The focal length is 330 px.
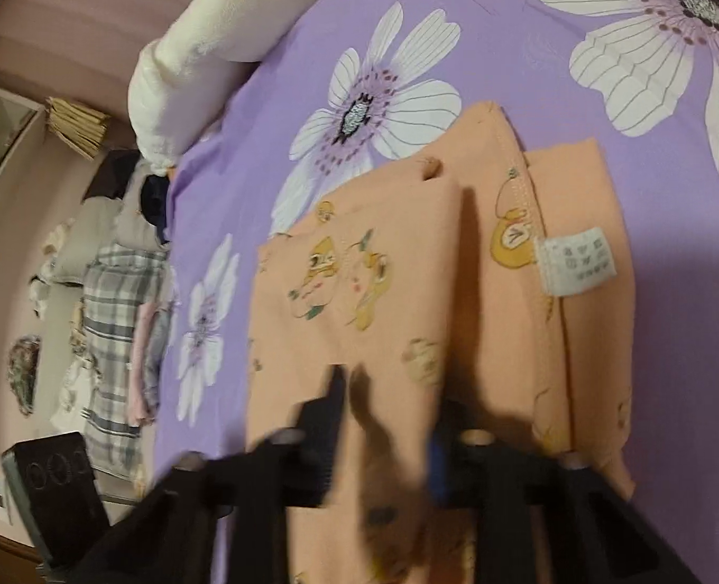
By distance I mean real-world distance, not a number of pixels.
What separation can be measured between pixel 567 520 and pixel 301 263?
0.559ft

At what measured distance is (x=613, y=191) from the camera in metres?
0.08

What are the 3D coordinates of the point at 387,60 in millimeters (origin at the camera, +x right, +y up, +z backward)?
(21, 207, -235)

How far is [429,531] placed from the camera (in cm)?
8.7

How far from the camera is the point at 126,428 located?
699mm

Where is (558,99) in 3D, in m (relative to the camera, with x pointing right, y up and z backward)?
(0.092, 0.092, -0.112)

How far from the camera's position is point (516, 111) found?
0.13 meters

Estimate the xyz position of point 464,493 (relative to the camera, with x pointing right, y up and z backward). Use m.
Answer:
(0.024, -0.049, -0.064)

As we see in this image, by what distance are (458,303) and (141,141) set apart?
0.67 metres

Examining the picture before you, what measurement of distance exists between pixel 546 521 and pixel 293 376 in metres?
0.13

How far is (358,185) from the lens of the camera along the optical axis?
18.2cm

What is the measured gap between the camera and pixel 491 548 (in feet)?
0.14

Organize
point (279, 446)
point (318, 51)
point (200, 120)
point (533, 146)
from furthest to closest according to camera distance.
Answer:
point (200, 120), point (318, 51), point (533, 146), point (279, 446)

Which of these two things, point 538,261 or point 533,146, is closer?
point 538,261

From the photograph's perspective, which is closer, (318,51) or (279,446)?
(279,446)

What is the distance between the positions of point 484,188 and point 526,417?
0.292 ft

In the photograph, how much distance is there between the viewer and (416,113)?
19.3 centimetres

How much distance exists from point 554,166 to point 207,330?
0.41 m

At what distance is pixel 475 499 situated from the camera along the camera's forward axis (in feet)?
0.21

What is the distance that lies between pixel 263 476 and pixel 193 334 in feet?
1.46

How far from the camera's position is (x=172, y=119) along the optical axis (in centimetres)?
41.7

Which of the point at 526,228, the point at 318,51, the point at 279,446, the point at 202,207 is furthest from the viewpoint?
the point at 202,207

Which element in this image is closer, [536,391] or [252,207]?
[536,391]
